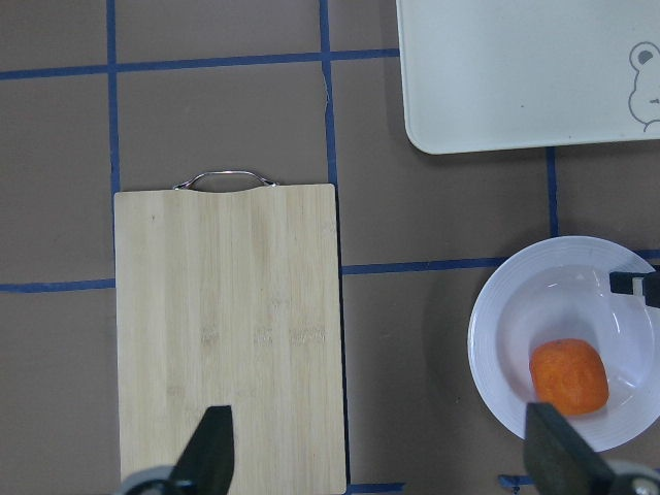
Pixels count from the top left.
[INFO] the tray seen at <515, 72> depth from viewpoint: 53.5 centimeters
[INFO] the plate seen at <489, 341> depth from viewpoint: 50.8 centimeters
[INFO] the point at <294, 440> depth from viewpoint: 52.8 centimeters
